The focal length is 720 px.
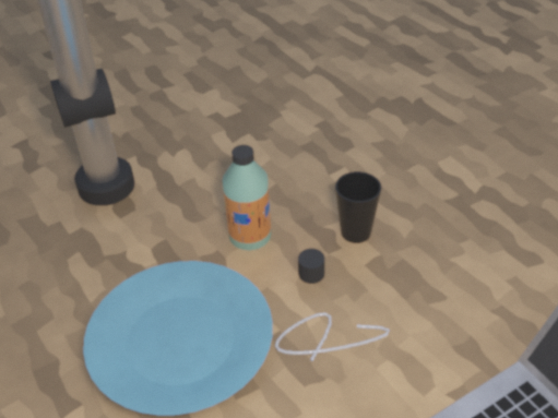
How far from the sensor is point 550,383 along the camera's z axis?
0.871m

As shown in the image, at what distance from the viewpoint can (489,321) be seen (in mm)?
964

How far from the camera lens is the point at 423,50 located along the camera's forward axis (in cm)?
145.5

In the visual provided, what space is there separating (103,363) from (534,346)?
1.762ft

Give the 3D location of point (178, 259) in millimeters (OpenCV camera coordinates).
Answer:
(-147, 74, 1065)

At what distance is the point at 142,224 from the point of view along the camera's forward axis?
112.0 centimetres

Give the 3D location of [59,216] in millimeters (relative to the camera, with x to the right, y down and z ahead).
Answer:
(-344, 12, 1139)

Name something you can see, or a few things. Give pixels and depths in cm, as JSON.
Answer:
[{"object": "cylinder", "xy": [311, 265], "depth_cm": 100.3}, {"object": "plate", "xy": [178, 337], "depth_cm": 95.8}, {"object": "cup", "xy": [357, 212], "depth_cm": 102.0}]

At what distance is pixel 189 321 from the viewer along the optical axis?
3.204 feet

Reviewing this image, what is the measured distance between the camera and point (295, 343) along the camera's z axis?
0.950m

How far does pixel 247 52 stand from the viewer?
1.471 meters

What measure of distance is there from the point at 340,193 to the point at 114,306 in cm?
34.7

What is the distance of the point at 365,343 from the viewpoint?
943 millimetres
